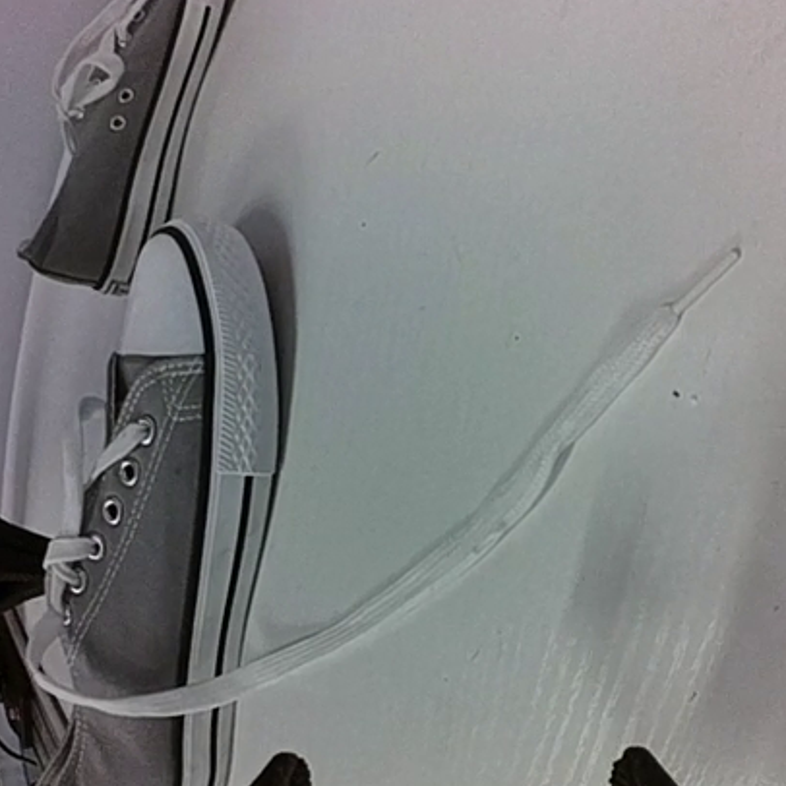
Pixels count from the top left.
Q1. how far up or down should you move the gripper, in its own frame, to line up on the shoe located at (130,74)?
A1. 13.6 cm up

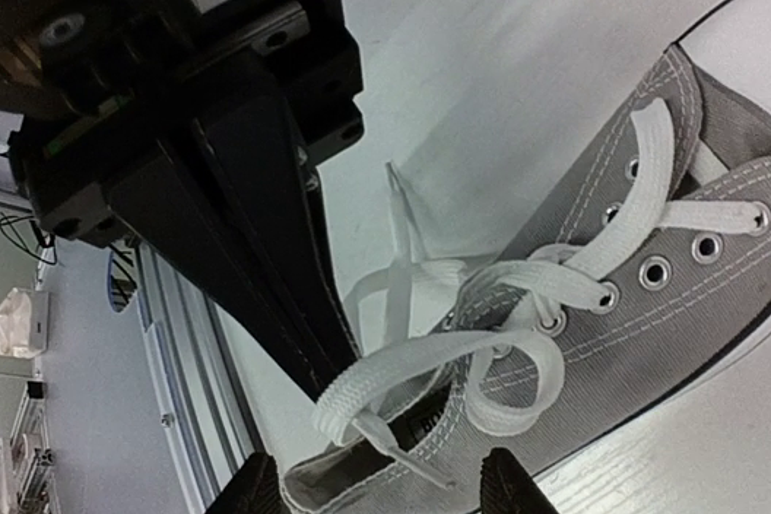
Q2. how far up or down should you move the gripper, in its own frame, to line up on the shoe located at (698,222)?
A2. 3.6 cm up

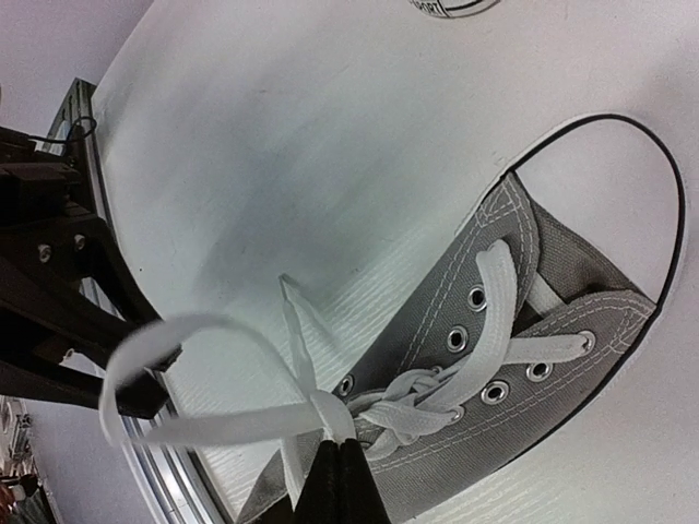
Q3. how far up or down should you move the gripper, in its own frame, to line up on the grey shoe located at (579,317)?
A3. 2.7 cm up

